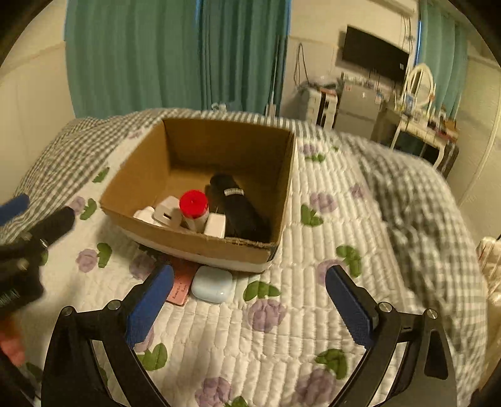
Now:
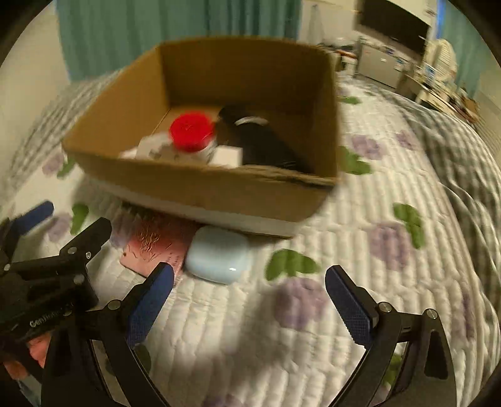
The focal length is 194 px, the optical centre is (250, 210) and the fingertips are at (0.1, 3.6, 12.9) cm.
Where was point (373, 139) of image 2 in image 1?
[330, 194]
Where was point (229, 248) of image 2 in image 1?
[220, 280]
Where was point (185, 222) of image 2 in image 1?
[190, 263]
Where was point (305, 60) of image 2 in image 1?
[273, 139]
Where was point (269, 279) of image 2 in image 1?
[246, 300]
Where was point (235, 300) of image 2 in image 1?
[224, 313]
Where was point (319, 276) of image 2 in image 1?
[279, 298]
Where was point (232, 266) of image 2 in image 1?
[222, 291]
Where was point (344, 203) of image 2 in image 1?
[300, 248]
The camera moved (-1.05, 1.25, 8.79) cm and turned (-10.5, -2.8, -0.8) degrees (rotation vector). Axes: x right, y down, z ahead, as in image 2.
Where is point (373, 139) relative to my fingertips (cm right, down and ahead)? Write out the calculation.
In image 1: (330, 194)
Lens distortion: too large to triangulate
Estimated depth ≈ 19.8 cm
Right of the camera ≈ 15.7 cm
Down from the camera ≈ -9.1 cm
From the fingertips = (right, down, depth) - fingertips = (15.7, -9.1, 19.8) - (0.1, 3.6, 12.9) = (15.6, -12.7, 6.9) cm
If I closed now, would that point be between the fingertips? no
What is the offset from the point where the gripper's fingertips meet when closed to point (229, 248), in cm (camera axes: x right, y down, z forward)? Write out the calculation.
In image 1: (220, 280)
Lens distortion: small
Corrected for the turn = (220, 280) rotated by (10.5, 2.8, 0.8) degrees = (230, 241)
Parallax in y = 241 - 248 = -7 px, too small to triangulate
Estimated depth ≈ 15.3 cm
Right of the camera = (x - centre x) × depth / focal length = (229 - 250) × 15.3 / 194 = -1.7 cm
Down from the camera = (y - centre y) × depth / focal length = (248 - 210) × 15.3 / 194 = 3.0 cm
From the fingertips = (right, down, depth) - fingertips = (-1.7, 3.0, 15.3) - (0.1, 3.6, 12.9) = (-1.8, -0.6, 2.4) cm
If I closed now, would that point be between the fingertips? no
